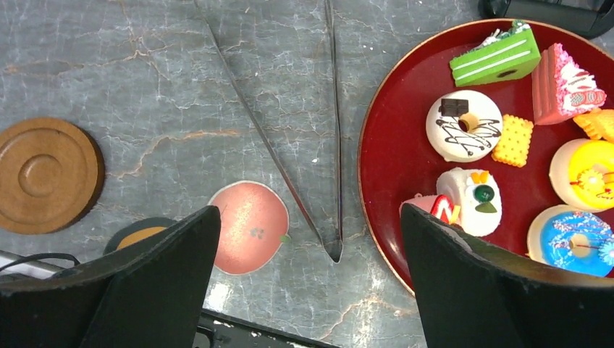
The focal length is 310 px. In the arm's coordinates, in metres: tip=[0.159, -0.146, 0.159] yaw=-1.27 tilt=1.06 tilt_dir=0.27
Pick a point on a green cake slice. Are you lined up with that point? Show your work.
Green cake slice: at (504, 59)
Where the gripper would land, going straight down: (300, 222)
Gap right in the image ≈ 0.188 m
Gap up in the image ≈ 0.148 m
Image right, in the arm's axes = (cos(yaw), sin(yaw)) = (cos(-1.27), sin(-1.27)) = (0.296, -0.955)
Image up, in the arm's axes = (-sin(yaw), cos(yaw)) = (0.955, 0.296)
Move = gap right × image right + gap up × image up = 0.188 × (0.296, -0.955) + 0.148 × (0.955, 0.296) = (0.197, -0.136) m
Goal = tip + move = (0.159, -0.146) + (0.197, -0.136) = (0.356, -0.282) m
Distance to move = √(0.197² + (-0.136)²) = 0.239 m
Lined up (within 0.02 m)? 0.239 ≥ 0.02, so no
